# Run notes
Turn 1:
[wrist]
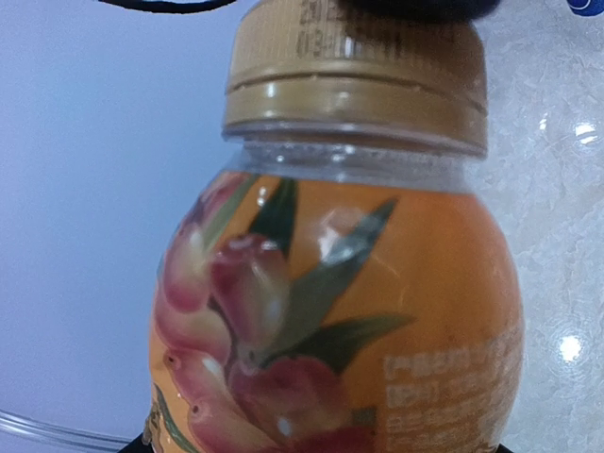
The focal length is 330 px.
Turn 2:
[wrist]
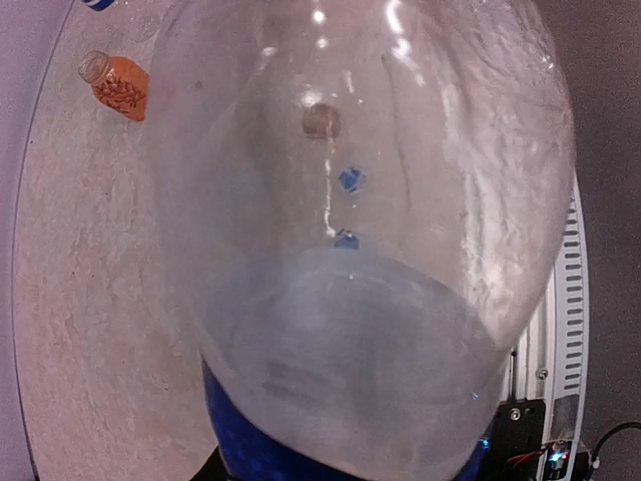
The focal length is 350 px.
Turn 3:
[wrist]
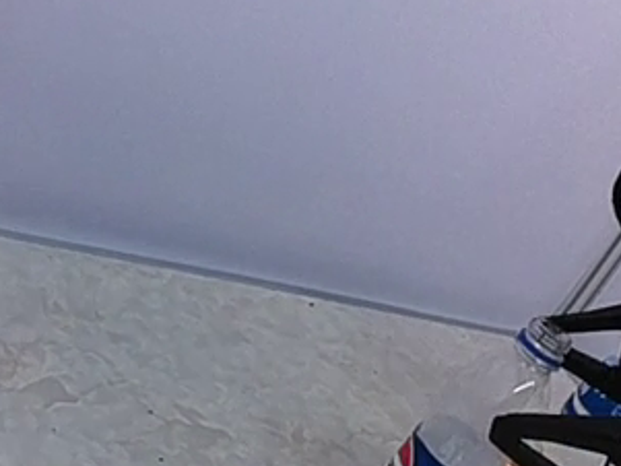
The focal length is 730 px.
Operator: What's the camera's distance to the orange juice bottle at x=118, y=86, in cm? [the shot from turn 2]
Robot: ~34.2 cm
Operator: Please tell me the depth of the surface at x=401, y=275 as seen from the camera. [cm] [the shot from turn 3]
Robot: ~91.3 cm
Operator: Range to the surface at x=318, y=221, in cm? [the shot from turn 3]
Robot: ~80.7 cm
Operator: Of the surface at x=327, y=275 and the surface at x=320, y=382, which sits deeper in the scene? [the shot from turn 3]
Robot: the surface at x=327, y=275
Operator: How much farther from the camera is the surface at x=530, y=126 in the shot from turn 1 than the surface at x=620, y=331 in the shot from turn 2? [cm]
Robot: 7.9 cm
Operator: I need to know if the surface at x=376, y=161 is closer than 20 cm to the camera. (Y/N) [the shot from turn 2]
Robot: N
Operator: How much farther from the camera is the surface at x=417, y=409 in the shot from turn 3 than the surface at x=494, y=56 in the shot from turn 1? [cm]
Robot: 31.5 cm
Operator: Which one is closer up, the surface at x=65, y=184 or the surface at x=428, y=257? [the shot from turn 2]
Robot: the surface at x=428, y=257
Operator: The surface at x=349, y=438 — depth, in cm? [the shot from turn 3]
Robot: ~62.1 cm
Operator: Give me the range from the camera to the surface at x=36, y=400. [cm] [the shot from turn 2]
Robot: ~41.9 cm
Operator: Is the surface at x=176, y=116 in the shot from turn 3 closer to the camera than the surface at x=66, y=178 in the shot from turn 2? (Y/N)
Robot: N
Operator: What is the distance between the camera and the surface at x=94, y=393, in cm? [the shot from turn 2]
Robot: ~38.7 cm
